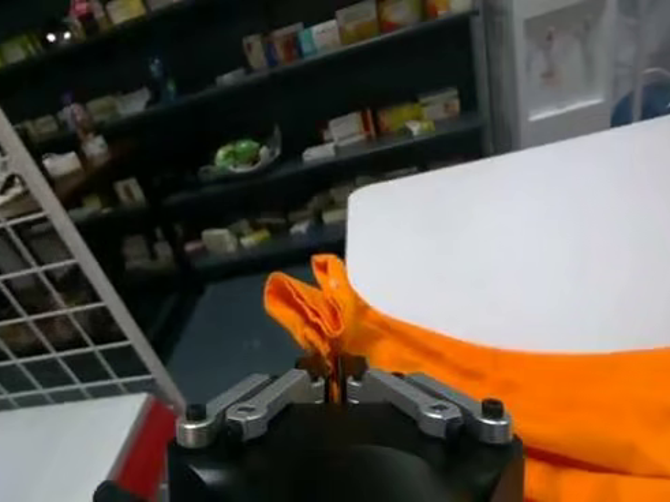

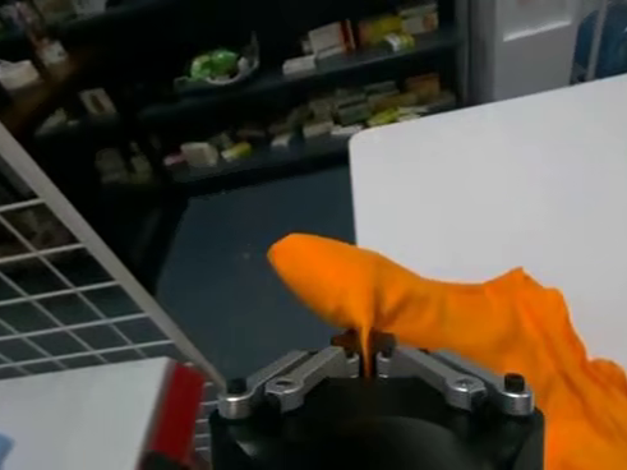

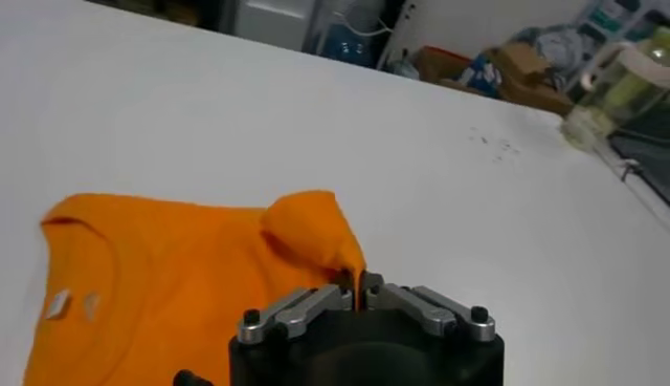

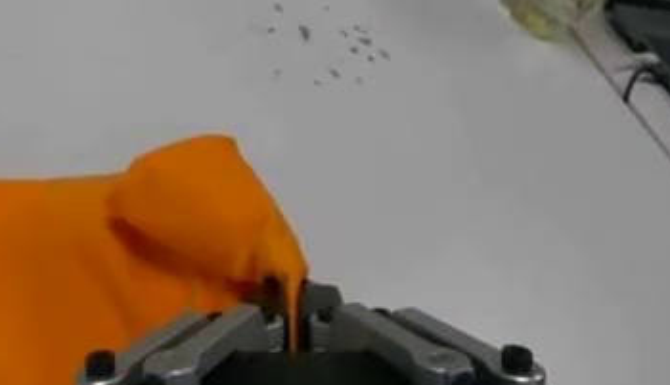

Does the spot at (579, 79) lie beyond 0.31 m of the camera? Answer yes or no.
Yes
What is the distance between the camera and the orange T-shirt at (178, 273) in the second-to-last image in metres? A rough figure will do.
0.3 m
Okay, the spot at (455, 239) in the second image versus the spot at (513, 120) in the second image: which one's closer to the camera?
The spot at (455, 239) in the second image
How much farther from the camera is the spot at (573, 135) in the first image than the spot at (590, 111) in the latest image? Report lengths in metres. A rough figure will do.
1.0 m
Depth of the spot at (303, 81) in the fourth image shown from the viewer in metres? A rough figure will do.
0.4 m
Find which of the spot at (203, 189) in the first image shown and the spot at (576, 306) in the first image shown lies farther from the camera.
The spot at (203, 189) in the first image shown
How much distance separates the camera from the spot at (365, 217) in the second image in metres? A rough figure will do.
0.5 m
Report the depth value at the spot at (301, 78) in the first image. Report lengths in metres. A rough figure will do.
1.8 m
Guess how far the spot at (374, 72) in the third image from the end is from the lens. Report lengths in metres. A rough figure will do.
1.8 m
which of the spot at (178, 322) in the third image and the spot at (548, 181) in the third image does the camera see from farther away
The spot at (548, 181) in the third image
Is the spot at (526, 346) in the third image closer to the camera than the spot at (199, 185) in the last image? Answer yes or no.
No
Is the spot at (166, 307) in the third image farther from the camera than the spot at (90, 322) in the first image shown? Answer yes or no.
No
